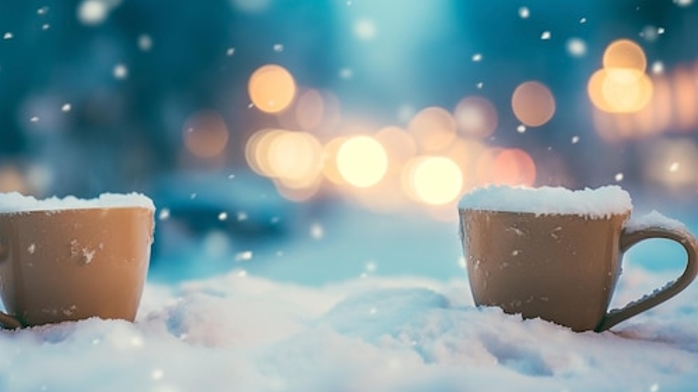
From the camera's viewpoint, the closer of the mug handle at (x=667, y=289) and point (x=662, y=255) is the mug handle at (x=667, y=289).
The range from the camera to the coffee mug at (x=563, y=251) is 60.9 centimetres.
The distance from the camera to point (x=564, y=280) comes out to 61.0 centimetres.
The direct distance between the mug handle at (x=667, y=289) and the coffee mug at (x=563, y=251) works out to 5.7 centimetres.
The range from the camera to point (x=627, y=231) is 62.0 centimetres.
In this image, the depth of point (x=540, y=241) is roughly 61.0 centimetres.
